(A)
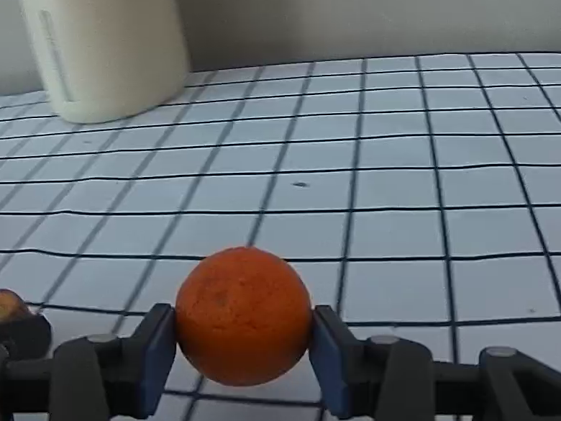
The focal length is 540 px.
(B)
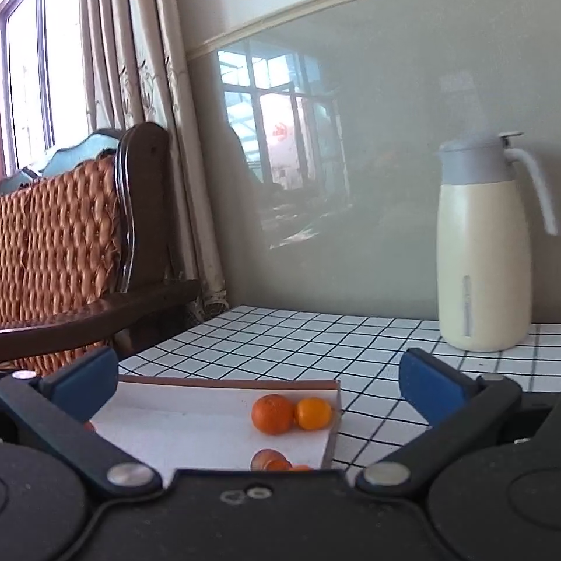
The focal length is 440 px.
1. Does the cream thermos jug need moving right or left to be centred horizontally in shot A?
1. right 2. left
1. right
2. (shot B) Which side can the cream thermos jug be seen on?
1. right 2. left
1. right
